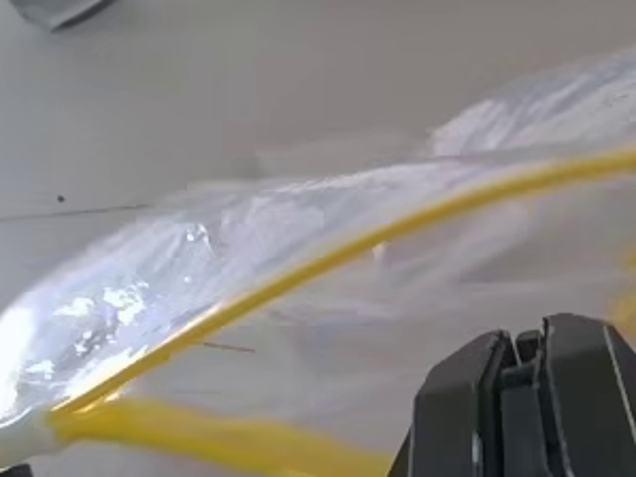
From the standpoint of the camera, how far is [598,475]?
61 mm

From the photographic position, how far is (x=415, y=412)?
76 mm

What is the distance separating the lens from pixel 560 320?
0.284 ft

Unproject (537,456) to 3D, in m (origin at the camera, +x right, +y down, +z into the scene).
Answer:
(0.018, 0.018, 0.068)

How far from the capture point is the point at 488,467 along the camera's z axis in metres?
0.068

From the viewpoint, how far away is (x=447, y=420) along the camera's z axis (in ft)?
0.241

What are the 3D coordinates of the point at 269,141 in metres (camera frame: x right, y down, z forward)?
(-0.017, -0.037, 0.332)

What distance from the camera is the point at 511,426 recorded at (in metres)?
0.073

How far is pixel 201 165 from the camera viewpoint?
34.3 centimetres

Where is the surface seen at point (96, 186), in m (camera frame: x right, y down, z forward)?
(-0.090, -0.021, 0.369)

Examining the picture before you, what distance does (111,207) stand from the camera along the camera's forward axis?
0.350m

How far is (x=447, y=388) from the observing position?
78mm
